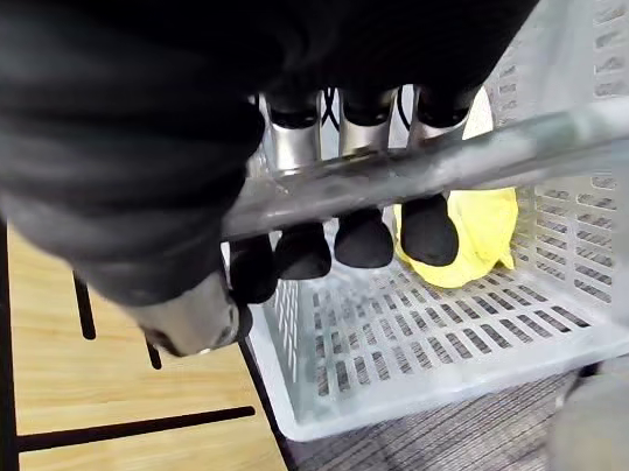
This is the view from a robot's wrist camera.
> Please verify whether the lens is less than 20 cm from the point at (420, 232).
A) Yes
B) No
A) Yes
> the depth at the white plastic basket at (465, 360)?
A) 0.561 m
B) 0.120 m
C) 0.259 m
C) 0.259 m
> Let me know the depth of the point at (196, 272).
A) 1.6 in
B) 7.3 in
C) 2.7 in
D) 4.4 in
C) 2.7 in
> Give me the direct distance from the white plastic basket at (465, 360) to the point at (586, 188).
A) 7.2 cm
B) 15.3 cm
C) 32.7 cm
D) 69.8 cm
B) 15.3 cm
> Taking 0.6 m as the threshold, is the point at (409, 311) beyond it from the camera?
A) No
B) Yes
A) No
